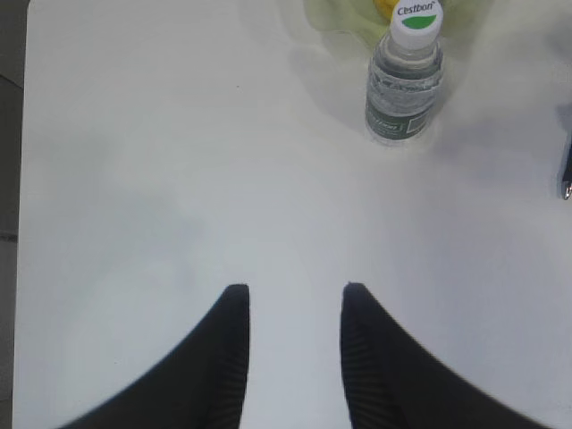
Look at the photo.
Query: Hey, is the bottle at pixel (406, 64) within 39 cm of your fingertips right now?
Result: Yes
